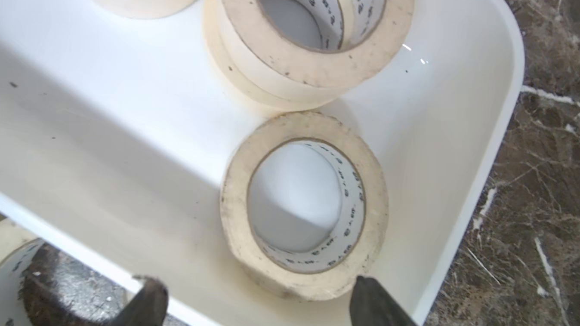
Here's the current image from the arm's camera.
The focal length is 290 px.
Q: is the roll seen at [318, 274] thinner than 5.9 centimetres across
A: no
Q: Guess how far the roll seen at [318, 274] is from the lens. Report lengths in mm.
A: It's 187 millimetres away.
